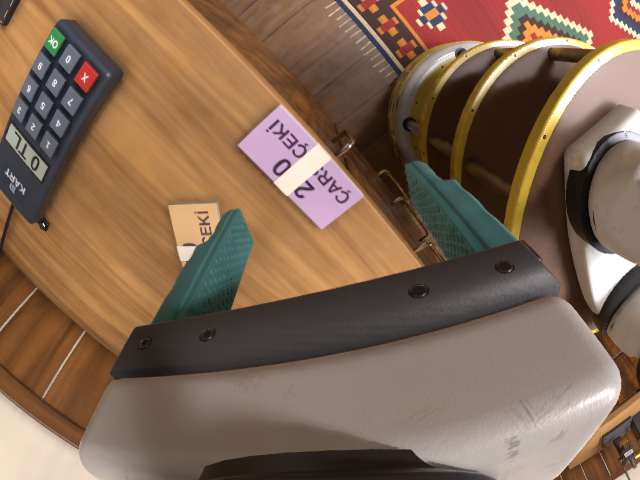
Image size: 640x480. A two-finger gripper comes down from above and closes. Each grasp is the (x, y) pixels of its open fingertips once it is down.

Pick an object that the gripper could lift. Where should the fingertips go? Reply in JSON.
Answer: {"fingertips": [[275, 192], [329, 144]]}

